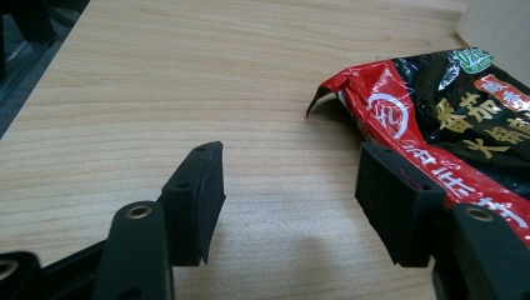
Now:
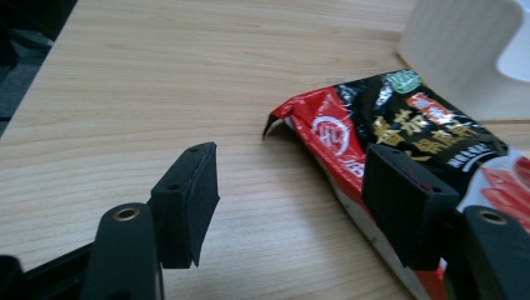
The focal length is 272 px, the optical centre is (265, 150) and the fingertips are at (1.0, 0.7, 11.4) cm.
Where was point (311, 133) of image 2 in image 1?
[366, 110]
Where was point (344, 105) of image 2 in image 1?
[404, 82]
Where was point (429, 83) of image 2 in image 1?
[499, 65]
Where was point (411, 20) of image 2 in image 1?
[475, 0]
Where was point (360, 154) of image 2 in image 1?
[420, 140]
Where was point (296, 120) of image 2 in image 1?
[351, 94]
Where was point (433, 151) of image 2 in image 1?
[511, 141]
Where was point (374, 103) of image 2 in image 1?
[438, 82]
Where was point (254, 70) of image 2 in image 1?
[296, 43]
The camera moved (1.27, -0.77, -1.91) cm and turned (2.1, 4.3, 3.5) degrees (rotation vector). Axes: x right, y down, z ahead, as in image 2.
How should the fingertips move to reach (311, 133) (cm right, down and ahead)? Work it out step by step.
In image 1: (366, 110)
Lens distortion: small
Without the rotation = (366, 110) rotated by (-2.1, -4.3, -3.5) degrees = (341, 116)
Parallax in x = 341 - 311 = 30 px
Pixels from centre = 341 - 265 = 76 px
Depth = (focal length * move right - pixels from centre * move ahead) / parallax = (272 * 1.27 - 76 * (-1.91)) / 30 = (345.44 - (-145.16)) / 30 = 490.6 / 30 = 16.4 cm
Right of the camera = (x - centre x) * depth / focal length = (311 - 265) * 16.4 / 272 = 2.8 cm
Down from the camera = (y - centre y) * depth / focal length = (133 - 150) * 16.4 / 272 = -1.0 cm
Offset = (right, down, depth) - fingertips = (2.8, -1.0, 16.4) - (1.0, 0.7, 11.4) = (1.8, -1.7, 5.0) cm
Between the fingers? no
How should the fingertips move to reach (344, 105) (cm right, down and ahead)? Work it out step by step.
In image 1: (404, 82)
Lens distortion: small
Without the rotation = (404, 82) rotated by (-2.1, -4.3, -3.5) degrees = (374, 87)
Parallax in x = 374 - 344 = 30 px
Pixels from centre = 374 - 265 = 109 px
Depth = (focal length * move right - pixels from centre * move ahead) / parallax = (272 * 1.27 - 109 * (-1.91)) / 30 = (345.44 - (-208.19)) / 30 = 553.63 / 30 = 18.5 cm
Right of the camera = (x - centre x) * depth / focal length = (344 - 265) * 18.5 / 272 = 5.4 cm
Down from the camera = (y - centre y) * depth / focal length = (105 - 150) * 18.5 / 272 = -3.1 cm
Offset = (right, down, depth) - fingertips = (5.4, -3.1, 18.5) - (1.0, 0.7, 11.4) = (4.4, -3.8, 7.1) cm
Between the fingers? no
